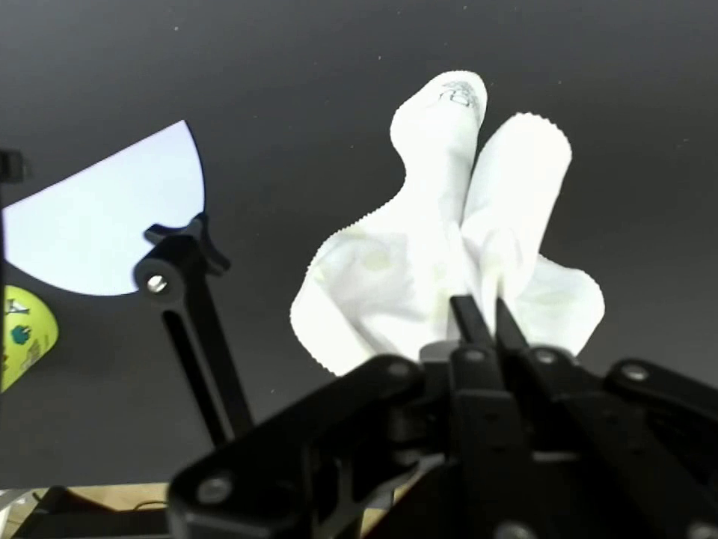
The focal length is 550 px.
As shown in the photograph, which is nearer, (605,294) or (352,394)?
(352,394)

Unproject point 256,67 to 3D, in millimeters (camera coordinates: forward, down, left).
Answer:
(432, -157, 79)

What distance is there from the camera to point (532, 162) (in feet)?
0.66

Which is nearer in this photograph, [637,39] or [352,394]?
[352,394]

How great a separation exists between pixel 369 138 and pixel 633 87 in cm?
20.2

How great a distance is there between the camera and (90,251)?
0.54 metres

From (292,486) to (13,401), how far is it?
69.6 centimetres

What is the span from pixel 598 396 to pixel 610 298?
1.363 feet

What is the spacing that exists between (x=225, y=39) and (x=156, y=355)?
33.1 centimetres

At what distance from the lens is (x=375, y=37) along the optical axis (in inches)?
16.07

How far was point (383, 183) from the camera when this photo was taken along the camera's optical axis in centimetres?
46.1

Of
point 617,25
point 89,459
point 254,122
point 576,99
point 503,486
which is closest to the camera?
point 503,486

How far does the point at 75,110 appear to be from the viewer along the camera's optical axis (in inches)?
18.60

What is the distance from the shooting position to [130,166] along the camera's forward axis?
489 mm

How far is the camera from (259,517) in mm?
86

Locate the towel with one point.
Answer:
(416, 255)

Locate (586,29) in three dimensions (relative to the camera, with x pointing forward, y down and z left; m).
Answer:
(0.384, -0.170, -0.162)

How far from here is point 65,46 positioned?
44.9cm
